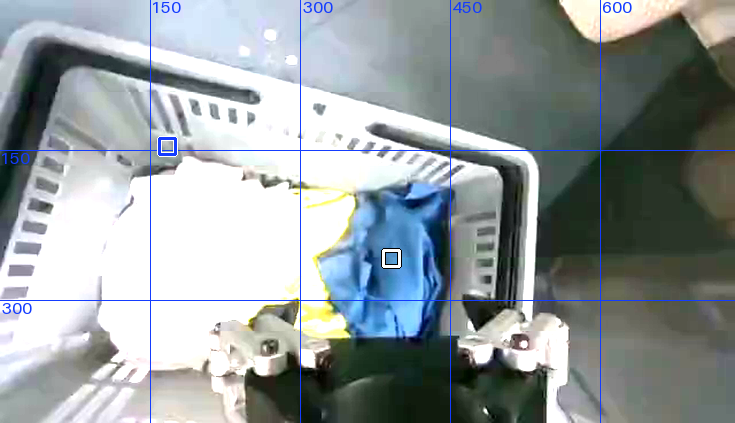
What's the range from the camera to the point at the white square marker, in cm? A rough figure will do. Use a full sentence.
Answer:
The range from the camera to the point at the white square marker is 43 cm.
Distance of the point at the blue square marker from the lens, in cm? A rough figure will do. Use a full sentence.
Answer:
Seen from the camera, the point at the blue square marker lies at a depth of 40 cm.
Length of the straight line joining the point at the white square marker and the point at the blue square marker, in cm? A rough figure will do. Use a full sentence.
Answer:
The point at the white square marker and the point at the blue square marker sit about 27 cm from each other.
